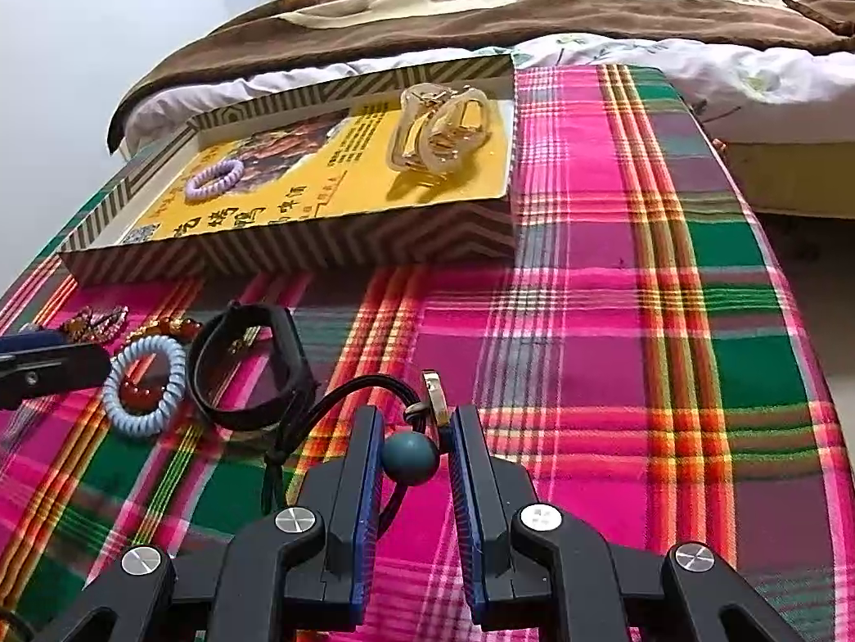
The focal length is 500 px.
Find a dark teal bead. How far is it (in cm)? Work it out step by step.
Location: (407, 449)
Endpoints: (409, 429), (409, 485)
Apparent size = 485 − 429 = 56 px
Actual size ≈ 1.3 cm
Distance = focal length × actual size / apparent size = 500 × 1.3 / 56 = 11.6 cm
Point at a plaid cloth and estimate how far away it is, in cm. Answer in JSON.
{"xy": [640, 358], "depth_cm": 18.1}
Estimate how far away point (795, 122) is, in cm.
50.9
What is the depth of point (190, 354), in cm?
20.6
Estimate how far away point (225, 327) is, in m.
0.222
